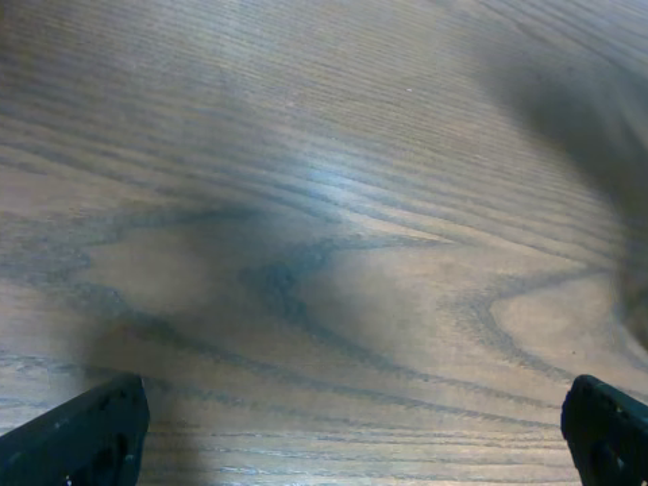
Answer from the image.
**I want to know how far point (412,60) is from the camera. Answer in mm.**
Depth: 278 mm.

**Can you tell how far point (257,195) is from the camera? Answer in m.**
It's roughly 0.218 m from the lens.

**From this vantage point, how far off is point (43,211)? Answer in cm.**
Roughly 18.8 cm from the viewpoint.

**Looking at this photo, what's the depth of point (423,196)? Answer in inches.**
Its depth is about 9.7 in.

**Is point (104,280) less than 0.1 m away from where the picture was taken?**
No.

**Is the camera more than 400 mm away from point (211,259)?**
No.

